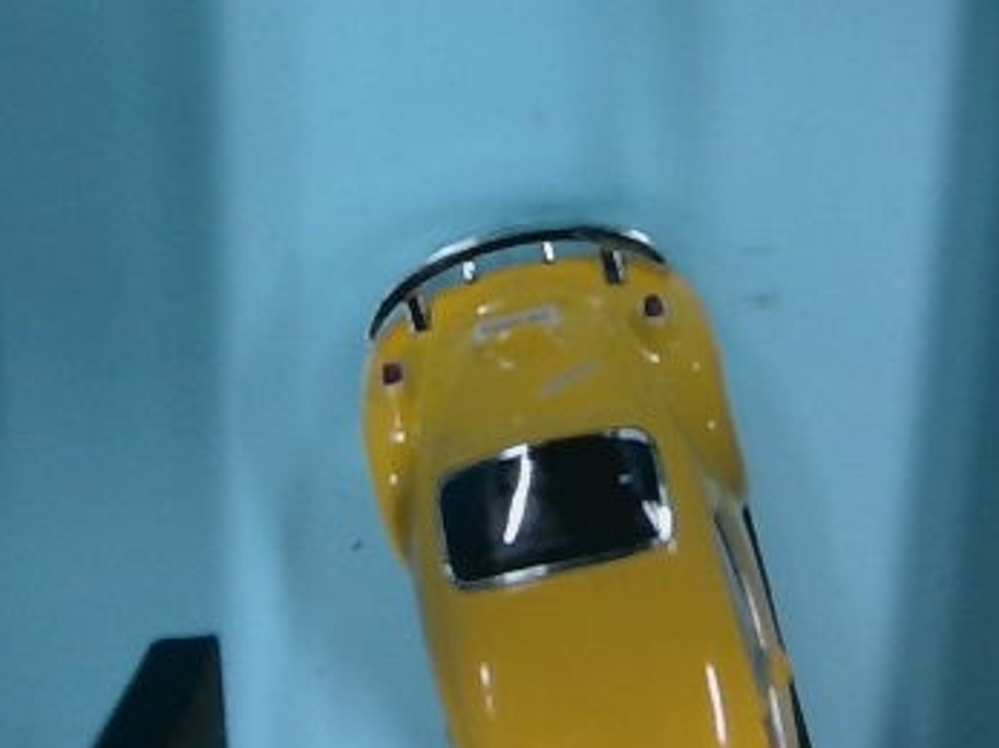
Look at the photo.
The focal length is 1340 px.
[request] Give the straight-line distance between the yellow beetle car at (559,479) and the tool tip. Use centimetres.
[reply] 2.5
